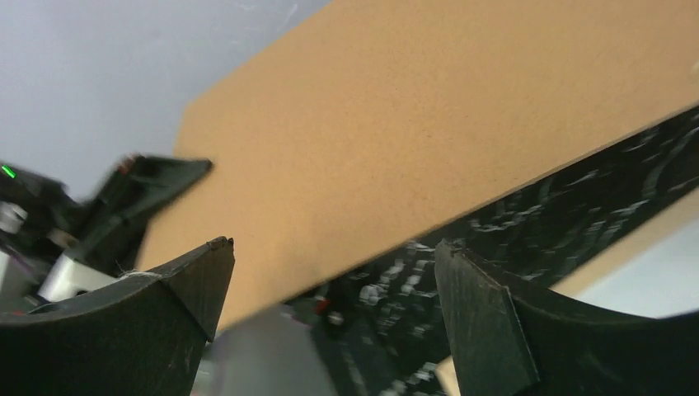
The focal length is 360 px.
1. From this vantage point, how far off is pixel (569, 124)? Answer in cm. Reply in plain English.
The camera sees pixel (569, 124) at a depth of 14.1 cm.
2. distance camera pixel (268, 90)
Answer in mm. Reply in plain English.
The camera is separated from pixel (268, 90) by 307 mm.
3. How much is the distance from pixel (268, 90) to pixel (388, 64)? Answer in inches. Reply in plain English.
The segment joining pixel (268, 90) and pixel (388, 64) has a length of 4.8 in.
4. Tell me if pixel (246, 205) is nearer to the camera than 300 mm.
yes
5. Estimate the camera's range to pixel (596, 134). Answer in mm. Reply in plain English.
From where the picture was taken, pixel (596, 134) is about 133 mm away.
